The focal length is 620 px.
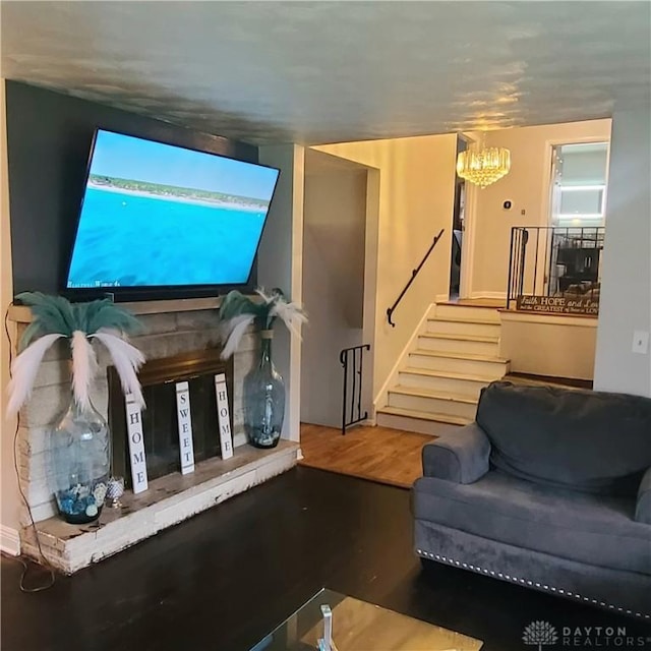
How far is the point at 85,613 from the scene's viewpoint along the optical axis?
2543mm

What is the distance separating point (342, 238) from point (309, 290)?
0.59m

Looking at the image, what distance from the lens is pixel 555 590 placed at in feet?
8.70

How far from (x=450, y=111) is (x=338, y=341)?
9.83 ft

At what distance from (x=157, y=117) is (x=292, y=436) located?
7.81 feet

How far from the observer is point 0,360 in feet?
9.67

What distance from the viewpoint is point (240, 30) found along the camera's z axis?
2105 millimetres

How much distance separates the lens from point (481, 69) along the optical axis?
8.35ft

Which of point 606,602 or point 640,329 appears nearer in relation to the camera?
point 606,602

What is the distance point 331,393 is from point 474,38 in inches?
161

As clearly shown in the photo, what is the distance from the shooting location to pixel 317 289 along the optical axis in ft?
19.5

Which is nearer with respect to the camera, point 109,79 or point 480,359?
point 109,79

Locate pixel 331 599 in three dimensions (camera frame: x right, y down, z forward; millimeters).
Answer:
(20, 986, 2225)

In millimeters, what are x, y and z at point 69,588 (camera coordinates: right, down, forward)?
(-1132, 1163, 2736)

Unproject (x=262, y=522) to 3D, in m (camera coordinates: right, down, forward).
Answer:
(-0.36, 1.12, 3.51)

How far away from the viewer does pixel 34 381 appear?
289 cm

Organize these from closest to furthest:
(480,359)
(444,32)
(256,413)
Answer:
(444,32) < (256,413) < (480,359)

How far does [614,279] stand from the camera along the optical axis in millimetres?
3229

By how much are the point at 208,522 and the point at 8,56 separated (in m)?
2.49

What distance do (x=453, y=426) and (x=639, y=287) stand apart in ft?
8.18

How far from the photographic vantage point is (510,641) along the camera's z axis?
2.40 metres

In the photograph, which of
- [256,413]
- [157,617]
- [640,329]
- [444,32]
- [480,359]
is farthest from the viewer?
[480,359]

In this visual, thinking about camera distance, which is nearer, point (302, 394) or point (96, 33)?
point (96, 33)
